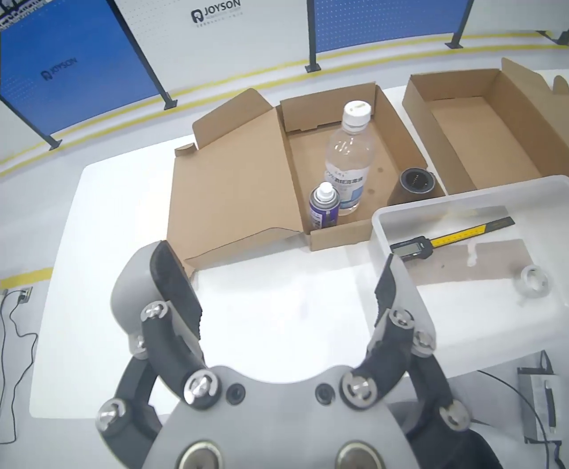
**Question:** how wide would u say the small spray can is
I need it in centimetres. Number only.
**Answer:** 4.1

